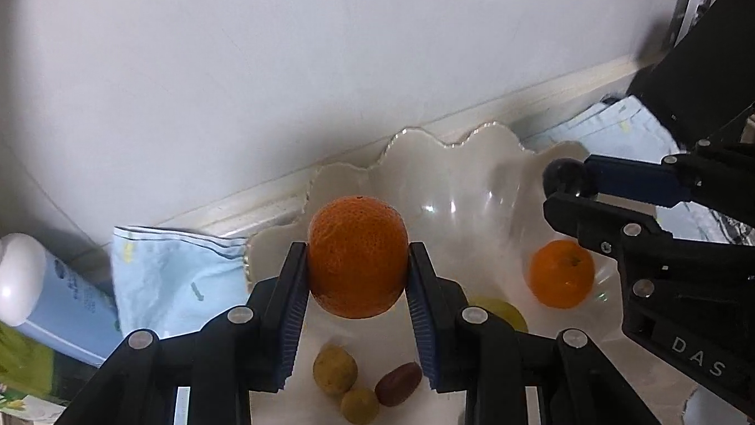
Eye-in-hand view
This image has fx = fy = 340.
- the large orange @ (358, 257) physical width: 3.3 centimeters
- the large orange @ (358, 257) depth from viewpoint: 10.2 centimeters
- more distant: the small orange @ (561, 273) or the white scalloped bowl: The white scalloped bowl
